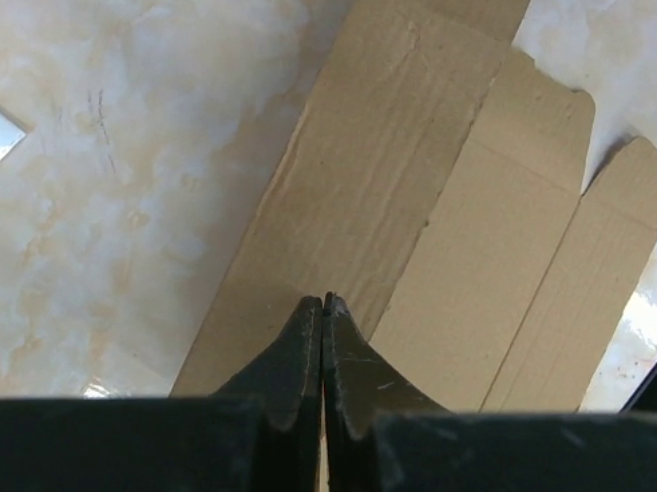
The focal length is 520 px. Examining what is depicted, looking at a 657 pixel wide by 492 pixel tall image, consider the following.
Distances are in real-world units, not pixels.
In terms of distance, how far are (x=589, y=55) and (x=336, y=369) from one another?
252 mm

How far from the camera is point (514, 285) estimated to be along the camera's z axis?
27.5 cm

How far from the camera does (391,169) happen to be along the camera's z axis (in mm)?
159

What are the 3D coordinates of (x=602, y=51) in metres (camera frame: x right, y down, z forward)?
(0.142, -0.101, 0.270)

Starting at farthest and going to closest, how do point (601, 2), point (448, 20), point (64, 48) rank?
point (601, 2), point (64, 48), point (448, 20)

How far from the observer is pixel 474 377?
277 millimetres

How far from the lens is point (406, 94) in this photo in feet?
0.519

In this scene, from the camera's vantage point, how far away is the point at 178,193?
242 millimetres

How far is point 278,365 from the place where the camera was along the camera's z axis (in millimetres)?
93

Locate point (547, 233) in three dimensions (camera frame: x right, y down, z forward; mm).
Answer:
(115, -7, 275)

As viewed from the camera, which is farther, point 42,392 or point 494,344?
point 494,344

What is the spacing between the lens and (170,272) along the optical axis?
246 millimetres

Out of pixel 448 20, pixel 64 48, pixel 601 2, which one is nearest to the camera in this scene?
pixel 448 20

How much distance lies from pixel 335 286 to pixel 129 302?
0.128 metres

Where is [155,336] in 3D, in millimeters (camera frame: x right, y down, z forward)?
(-82, 43, 248)

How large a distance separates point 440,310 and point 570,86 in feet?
0.439

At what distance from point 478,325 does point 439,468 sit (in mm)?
254

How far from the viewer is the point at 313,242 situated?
16.1cm

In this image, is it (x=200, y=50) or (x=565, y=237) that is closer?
(x=200, y=50)

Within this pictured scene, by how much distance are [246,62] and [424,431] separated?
23.3cm

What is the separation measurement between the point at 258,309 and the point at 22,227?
13.9cm

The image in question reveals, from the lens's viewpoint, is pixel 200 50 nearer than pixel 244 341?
No

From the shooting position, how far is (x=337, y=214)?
6.32 inches
